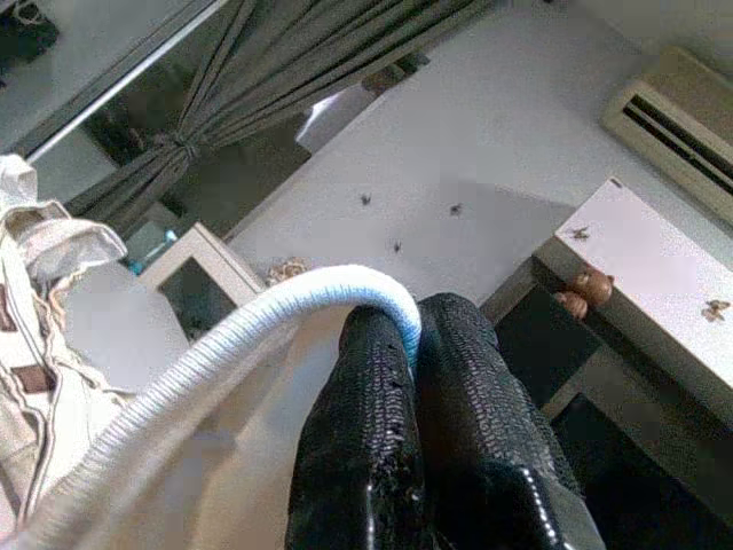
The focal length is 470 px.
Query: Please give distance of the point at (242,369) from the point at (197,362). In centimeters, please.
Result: 0.8 cm
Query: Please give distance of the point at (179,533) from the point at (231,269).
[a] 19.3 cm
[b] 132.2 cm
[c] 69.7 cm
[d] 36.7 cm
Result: [b]
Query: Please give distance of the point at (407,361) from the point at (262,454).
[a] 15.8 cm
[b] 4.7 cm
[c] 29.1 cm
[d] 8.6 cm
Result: [b]
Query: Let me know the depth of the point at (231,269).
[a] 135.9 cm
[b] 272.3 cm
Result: [a]
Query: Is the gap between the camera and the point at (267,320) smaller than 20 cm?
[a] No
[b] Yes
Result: [b]
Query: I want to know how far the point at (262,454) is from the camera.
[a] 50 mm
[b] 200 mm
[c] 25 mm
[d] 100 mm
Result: [d]
